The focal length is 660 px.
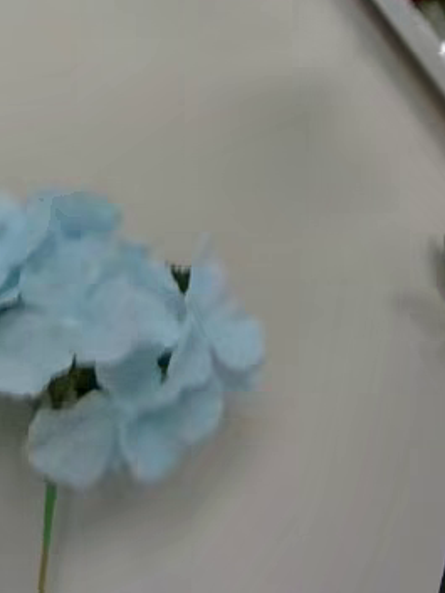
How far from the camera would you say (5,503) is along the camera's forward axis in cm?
30.9

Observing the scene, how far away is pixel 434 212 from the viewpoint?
22.34 inches

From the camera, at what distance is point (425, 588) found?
434mm

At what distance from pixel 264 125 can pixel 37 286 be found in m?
0.298

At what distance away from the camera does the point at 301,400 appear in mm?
425

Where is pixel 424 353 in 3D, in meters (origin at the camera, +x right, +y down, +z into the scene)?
(0.144, 0.039, 0.502)

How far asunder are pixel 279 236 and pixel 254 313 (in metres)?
0.066

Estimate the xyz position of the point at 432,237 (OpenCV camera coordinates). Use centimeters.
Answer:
(17.0, -5.0, 55.4)

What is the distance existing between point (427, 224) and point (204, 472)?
300 millimetres

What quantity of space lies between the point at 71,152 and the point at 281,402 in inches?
7.81

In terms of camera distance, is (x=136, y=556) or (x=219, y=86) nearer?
(x=136, y=556)

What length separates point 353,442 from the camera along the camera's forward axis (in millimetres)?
438

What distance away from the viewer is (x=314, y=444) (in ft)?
1.378

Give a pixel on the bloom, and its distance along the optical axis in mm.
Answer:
(74, 323), 237 mm

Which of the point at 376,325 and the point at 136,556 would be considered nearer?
the point at 136,556

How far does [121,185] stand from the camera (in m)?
0.399

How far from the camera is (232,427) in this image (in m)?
0.391

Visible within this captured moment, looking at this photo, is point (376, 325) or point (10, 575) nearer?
point (10, 575)
